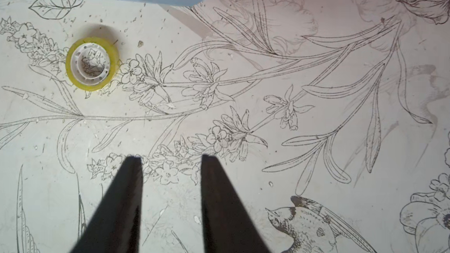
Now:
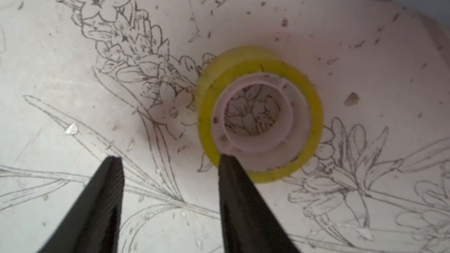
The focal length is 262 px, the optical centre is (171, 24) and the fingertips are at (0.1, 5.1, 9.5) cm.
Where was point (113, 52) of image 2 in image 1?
[35, 55]
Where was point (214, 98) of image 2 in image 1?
[69, 61]
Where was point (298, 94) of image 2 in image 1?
[101, 48]
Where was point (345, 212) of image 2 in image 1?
[157, 97]
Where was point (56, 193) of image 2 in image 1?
[24, 130]
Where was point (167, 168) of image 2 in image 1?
[71, 101]
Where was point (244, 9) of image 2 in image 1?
[83, 20]
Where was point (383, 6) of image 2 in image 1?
[138, 2]
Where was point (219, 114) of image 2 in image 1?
[76, 68]
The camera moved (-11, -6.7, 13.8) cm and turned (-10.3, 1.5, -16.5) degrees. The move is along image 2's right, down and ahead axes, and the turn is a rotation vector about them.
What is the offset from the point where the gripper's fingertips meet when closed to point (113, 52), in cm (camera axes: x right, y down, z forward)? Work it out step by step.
Same point in image 1: (35, 55)
Lens distortion: small
Without the rotation = (35, 55) rotated by (10.3, -1.5, 16.5) degrees = (29, -33)
Disparity in y = -33 − 52 = -85 px
Pixels from centre = -33 − 24 = -57 px
Depth = (focal length × move down − pixels from centre × move ahead) / disparity = (262 × (-6.7) − (-57) × 13.8) / (-85) = (-1755.4 − (-786.6)) / (-85) = -968.8 / (-85) = 11.4 cm
Right of the camera = (x − centre x) × depth / focal length = (113 − 171) × 11.4 / 262 = -2.5 cm
Down from the camera = (y − centre y) × depth / focal length = (52 − 24) × 11.4 / 262 = 1.2 cm
From the fingertips = (right, down, depth) − fingertips = (-2.5, 1.2, 11.4) − (0.1, 5.1, 9.5) = (-2.6, -3.9, 1.9) cm
Between the fingers? no
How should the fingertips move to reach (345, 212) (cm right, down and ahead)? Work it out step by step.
Same point in image 1: (157, 97)
Lens distortion: small
Without the rotation = (157, 97) rotated by (10.3, -1.5, 16.5) degrees = (138, 41)
Disparity in x = 138 − 345 = -207 px
Pixels from centre = 138 − 171 = -33 px
Depth = (focal length × move right − pixels from centre × move ahead) / disparity = (262 × (-11) − (-33) × 13.8) / (-207) = (-2882 − (-455.4)) / (-207) = -2426.6 / (-207) = 11.7 cm
Right of the camera ≈ 7.8 cm
Down from the camera ≈ 7.8 cm
From the fingertips = (right, down, depth) − fingertips = (7.8, 7.8, 11.7) − (0.1, 5.1, 9.5) = (7.7, 2.7, 2.2) cm
Between the fingers? no
